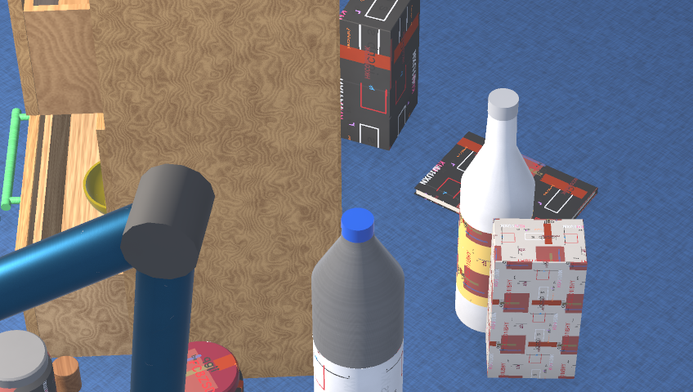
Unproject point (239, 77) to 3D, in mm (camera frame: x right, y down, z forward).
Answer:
(-97, -107, 1726)

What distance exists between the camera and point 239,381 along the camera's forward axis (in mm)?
1880

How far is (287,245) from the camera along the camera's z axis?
1877 mm

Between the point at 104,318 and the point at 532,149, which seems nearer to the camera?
the point at 104,318

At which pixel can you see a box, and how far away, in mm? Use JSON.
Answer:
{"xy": [535, 297], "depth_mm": 1921}

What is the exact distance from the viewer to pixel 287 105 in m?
1.752

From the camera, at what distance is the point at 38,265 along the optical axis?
128.0cm

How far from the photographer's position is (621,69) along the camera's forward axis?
7.791 ft

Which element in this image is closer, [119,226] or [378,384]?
[119,226]

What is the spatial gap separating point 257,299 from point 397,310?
0.197m

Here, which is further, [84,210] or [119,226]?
[84,210]

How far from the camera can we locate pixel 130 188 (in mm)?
1813

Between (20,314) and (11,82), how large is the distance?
1.302ft

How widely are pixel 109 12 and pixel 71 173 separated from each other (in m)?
0.574

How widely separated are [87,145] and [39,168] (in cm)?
21.3

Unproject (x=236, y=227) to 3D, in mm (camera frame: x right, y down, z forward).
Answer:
(-107, 31, 1856)

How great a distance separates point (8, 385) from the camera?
6.082 ft

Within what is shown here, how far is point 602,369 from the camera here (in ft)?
6.612
